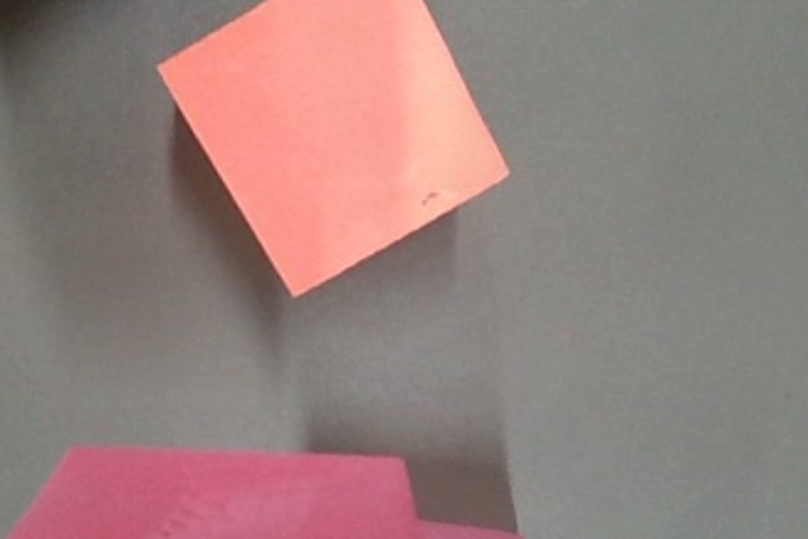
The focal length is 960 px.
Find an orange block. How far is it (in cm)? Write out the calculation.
Location: (329, 107)
Endpoints: (271, 1), (407, 230)
Span in the image = √((407 - 271)² + (230 - 1)²) = 266 px
Real span ≈ 6.1 cm
Depth = focal length × real span / span in the image = 960 × 6.1 / 266 = 22.0 cm
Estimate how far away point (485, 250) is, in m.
0.285
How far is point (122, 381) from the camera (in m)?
0.288
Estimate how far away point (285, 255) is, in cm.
22.4
